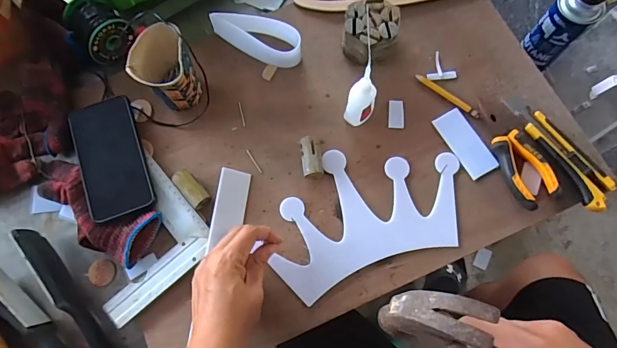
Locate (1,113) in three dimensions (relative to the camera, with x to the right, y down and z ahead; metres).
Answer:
(-0.441, -0.087, 0.562)

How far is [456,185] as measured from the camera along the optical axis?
511 mm

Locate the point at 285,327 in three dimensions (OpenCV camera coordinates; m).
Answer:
(-0.027, 0.179, 0.464)

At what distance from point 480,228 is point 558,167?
119 mm

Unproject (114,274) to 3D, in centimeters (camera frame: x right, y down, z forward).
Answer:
(-24.8, 12.8, 50.2)

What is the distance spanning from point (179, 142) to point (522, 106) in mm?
450

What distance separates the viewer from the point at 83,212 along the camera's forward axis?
1.586ft

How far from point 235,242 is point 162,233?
13.5 centimetres

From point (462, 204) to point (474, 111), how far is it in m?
0.124

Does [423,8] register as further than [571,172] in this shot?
Yes

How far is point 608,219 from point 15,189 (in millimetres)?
1493

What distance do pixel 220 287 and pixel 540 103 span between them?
460 millimetres

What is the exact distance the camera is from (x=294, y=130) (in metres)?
0.538

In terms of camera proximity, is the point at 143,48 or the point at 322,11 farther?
the point at 322,11

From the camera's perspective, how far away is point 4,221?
0.525 m

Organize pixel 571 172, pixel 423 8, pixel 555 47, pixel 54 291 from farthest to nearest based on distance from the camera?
pixel 555 47, pixel 423 8, pixel 571 172, pixel 54 291

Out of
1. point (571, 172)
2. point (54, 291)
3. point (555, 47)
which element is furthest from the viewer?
point (555, 47)

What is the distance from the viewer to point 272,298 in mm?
473

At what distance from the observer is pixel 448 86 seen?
54.8 cm

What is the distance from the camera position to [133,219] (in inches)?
19.11

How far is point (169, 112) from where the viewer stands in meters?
0.551

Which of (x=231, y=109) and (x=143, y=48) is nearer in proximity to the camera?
(x=143, y=48)

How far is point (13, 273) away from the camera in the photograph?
1.666 feet
